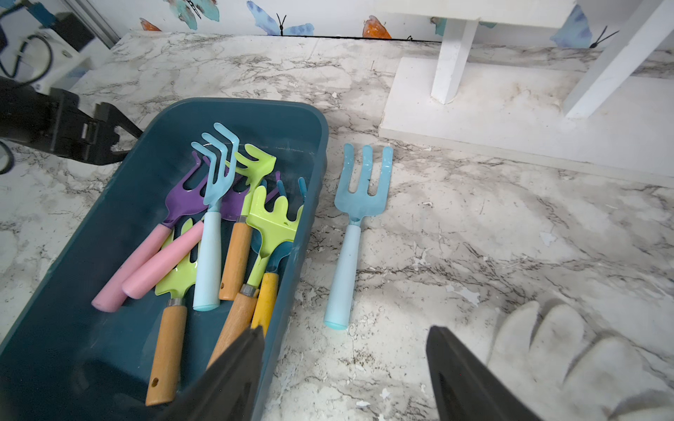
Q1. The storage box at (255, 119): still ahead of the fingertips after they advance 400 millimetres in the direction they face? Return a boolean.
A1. False

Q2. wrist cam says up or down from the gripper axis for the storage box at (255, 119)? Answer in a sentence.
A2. Nudge it up.

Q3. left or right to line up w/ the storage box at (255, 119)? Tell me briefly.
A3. Looks like left.

